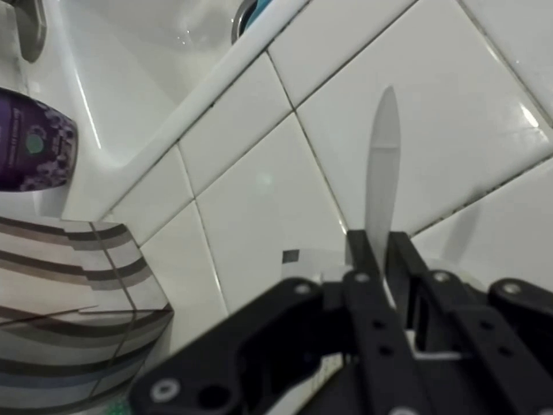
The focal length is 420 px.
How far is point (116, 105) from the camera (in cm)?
51.8
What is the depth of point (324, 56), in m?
0.271
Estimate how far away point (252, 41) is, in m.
0.313
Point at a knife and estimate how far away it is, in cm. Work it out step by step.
Position in the image: (384, 167)
Edges: (366, 177), (398, 180)
Apparent size = sqrt((398 - 366)^2 + (180 - 177)^2) = 32 px
Actual size ≈ 1.3 cm
Depth = focal length * actual size / apparent size = 420 * 1.3 / 32 = 17.1 cm
